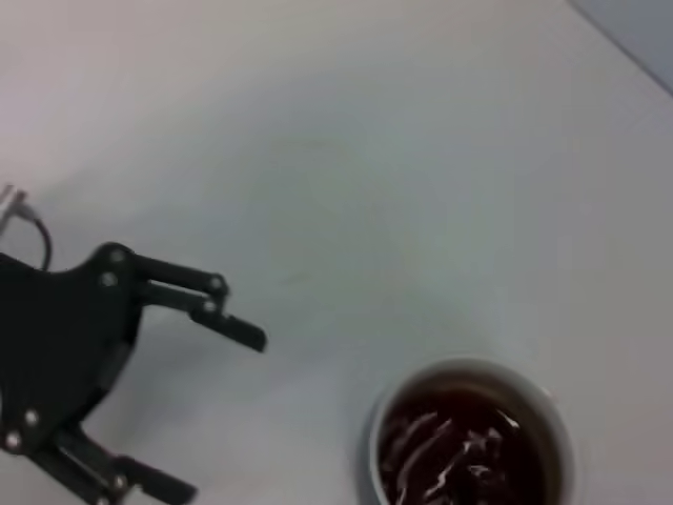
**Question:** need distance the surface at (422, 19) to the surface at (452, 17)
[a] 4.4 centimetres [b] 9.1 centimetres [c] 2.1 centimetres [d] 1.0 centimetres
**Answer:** [c]

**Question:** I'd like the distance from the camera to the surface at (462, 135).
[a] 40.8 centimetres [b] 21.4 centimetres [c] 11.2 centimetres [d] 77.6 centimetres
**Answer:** [a]

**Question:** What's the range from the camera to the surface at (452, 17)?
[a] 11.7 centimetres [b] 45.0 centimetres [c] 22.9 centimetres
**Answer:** [b]

